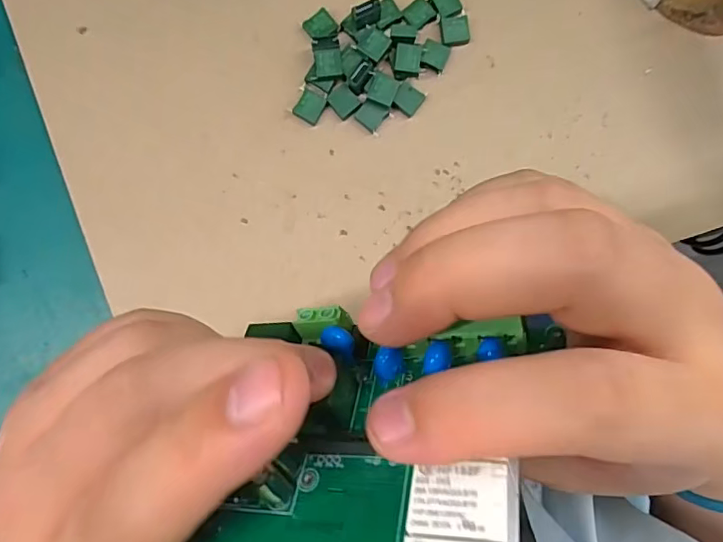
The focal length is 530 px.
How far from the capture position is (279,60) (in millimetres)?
331

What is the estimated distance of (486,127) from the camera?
1.088ft

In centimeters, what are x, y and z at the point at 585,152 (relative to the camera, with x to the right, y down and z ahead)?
(14.2, -7.5, 33.4)

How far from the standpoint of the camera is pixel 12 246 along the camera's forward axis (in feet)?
1.12

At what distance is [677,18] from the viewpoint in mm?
332

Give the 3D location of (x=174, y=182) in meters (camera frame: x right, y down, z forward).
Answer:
(-0.113, -0.054, 0.326)

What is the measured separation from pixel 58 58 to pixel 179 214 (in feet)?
0.39

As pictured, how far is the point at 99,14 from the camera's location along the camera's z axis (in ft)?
1.09

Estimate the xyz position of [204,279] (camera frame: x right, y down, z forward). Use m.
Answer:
(-0.095, 0.005, 0.323)

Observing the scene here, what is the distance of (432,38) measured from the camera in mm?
331

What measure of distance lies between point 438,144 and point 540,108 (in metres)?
0.07

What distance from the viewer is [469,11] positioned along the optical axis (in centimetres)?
33.0

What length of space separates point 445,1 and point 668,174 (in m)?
0.18

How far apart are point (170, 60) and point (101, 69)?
0.134 feet

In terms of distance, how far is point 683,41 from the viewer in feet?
1.09

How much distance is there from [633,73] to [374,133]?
0.560ft

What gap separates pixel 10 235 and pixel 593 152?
373 mm

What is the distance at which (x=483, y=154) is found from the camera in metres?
0.33
